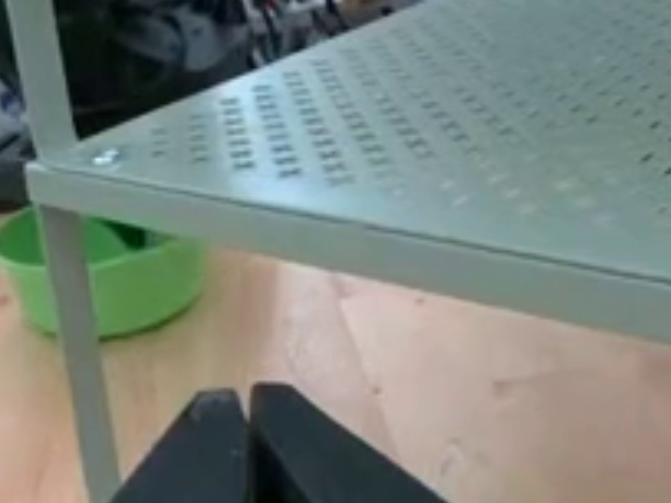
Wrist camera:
Input: How far into the scene is the point at (659,353), counting from the camera (inches)? Reply in plain English.
Output: I'd estimate 19.6 inches.
Input: Estimate the camera's range to the point at (77,396). (in inches) Reply in plain English.
Output: That's 13.4 inches.
Input: Find the distance between the point at (587,425) and the camera. (in inches) Reply in plain English.
Output: I'd estimate 17.6 inches.
Input: Checking: how far is the point at (77,396) from the point at (587,425) (inches)? Reply in plain English.
Output: Roughly 8.3 inches.
Input: Find the depth of the point at (537,143). (in inches) Reply in plain English.
Output: About 11.0 inches from the camera.
